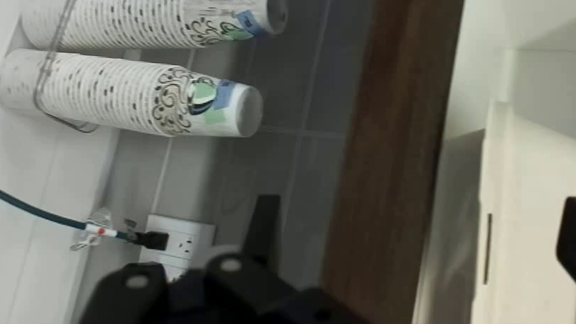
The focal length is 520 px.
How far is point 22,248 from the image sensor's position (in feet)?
2.70

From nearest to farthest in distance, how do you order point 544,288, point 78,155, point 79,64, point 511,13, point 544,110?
point 544,288 → point 511,13 → point 544,110 → point 79,64 → point 78,155

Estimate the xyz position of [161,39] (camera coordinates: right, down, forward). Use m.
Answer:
(-0.164, -0.159, 0.688)

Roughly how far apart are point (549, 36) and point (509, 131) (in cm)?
35.6

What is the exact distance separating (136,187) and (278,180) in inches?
9.15

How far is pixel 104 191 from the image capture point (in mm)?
812

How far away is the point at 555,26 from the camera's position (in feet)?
1.67

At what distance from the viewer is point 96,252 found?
78.9cm

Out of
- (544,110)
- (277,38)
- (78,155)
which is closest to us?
(544,110)

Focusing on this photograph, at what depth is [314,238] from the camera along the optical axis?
0.66 meters

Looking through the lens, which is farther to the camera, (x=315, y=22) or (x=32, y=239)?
(x=32, y=239)

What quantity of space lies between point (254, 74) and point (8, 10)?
1.164 ft

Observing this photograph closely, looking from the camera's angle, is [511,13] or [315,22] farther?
[315,22]

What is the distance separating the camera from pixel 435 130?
289 millimetres

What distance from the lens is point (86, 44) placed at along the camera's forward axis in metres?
0.73

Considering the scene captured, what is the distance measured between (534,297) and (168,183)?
1.953 feet

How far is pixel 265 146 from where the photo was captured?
0.72 m

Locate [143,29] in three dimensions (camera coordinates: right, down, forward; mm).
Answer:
(-186, -172, 686)

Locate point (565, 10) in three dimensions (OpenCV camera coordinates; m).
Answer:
(0.263, -0.144, 0.476)

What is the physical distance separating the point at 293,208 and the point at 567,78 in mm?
361

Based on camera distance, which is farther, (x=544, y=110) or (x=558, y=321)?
(x=544, y=110)

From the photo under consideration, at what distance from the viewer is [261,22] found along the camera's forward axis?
63.0cm

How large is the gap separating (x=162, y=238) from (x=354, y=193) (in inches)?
19.26
